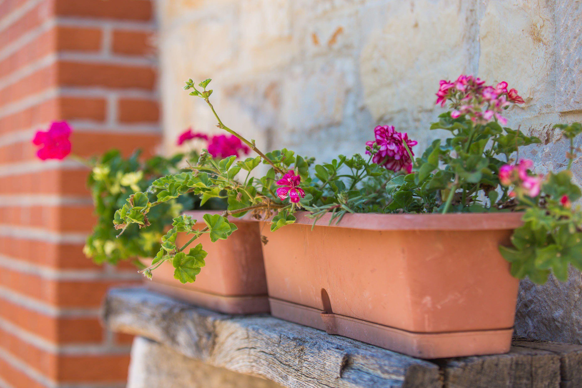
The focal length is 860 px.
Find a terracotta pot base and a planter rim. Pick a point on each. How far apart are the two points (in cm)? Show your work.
Terracotta pot base: pixel (396, 334), depth ~ 111.1 cm
Planter rim: pixel (419, 221), depth ~ 103.1 cm
Difference in the image plane ~ 15.0 cm
Depth difference = 111.1 - 103.1 = 8.0 cm
Straight-line distance = sqrt(difference in the image plane**2 + depth difference**2) = sqrt(15.0**2 + 8.0**2) = 17.0 cm
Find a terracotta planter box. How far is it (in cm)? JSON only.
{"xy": [399, 281], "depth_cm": 108.2}
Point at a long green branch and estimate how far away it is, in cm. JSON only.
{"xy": [243, 139], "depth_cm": 122.0}
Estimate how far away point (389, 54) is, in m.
1.55
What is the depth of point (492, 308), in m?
1.08
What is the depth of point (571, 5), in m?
1.20
